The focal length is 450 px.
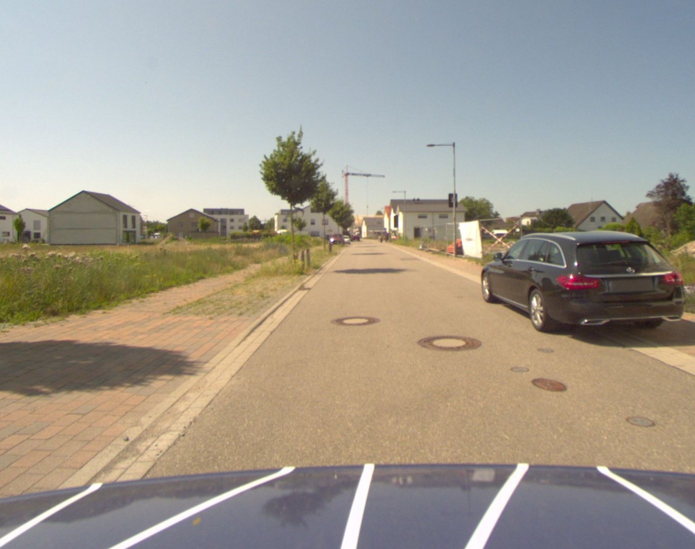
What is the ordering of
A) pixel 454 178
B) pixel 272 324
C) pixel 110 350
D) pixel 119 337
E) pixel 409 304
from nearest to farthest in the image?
1. pixel 110 350
2. pixel 119 337
3. pixel 272 324
4. pixel 409 304
5. pixel 454 178

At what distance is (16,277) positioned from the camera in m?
9.54

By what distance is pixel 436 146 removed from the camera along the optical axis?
24.8m

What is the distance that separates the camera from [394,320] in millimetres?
8577

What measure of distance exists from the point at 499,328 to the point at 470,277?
8.02 meters

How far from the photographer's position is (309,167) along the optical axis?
1828 cm

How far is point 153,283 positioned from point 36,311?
4.16 metres

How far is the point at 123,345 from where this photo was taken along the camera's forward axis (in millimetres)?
7074

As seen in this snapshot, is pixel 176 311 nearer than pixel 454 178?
Yes

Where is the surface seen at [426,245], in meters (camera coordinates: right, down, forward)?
(7.23, -2.66, 40.44)

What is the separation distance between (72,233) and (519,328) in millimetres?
90068

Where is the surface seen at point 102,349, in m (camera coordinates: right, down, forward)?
(-3.49, 1.05, 6.84)

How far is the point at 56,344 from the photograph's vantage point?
710 centimetres

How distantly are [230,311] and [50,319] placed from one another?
125 inches

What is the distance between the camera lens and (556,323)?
6075 millimetres

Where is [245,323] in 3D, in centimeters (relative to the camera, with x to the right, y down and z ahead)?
(-188, 89, 873)

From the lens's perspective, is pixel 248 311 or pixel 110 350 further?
pixel 248 311

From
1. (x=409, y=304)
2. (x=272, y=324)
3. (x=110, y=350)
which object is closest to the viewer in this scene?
(x=110, y=350)

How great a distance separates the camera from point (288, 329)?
27.1 feet

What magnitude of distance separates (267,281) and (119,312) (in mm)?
6057

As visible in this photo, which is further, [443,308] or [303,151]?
[303,151]

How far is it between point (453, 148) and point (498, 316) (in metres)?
18.1

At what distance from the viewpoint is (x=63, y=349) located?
6.82 meters
